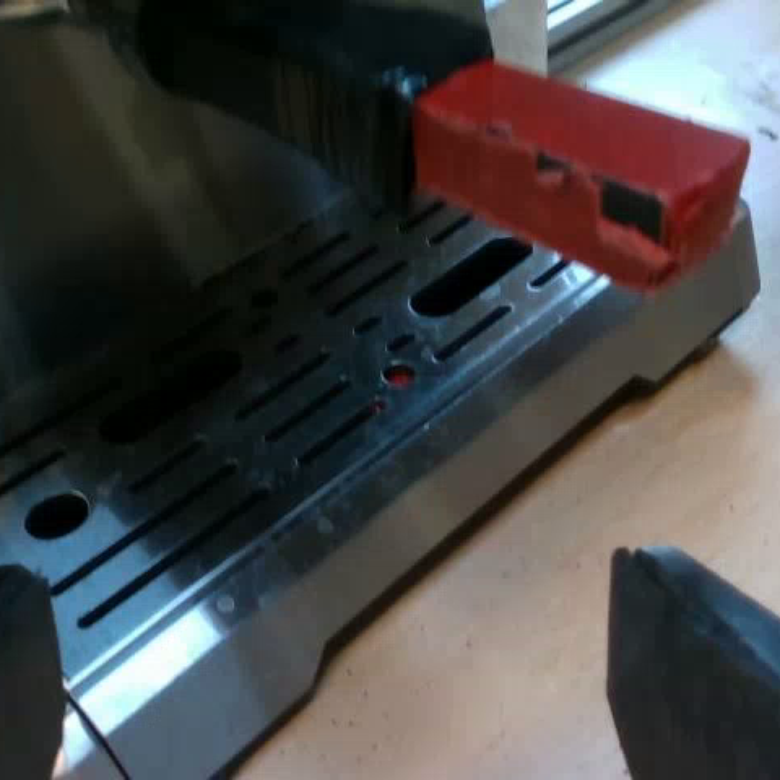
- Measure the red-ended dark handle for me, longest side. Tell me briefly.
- I make the red-ended dark handle about 4.9 cm.
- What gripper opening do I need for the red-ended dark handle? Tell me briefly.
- It's about 2.4 cm across.
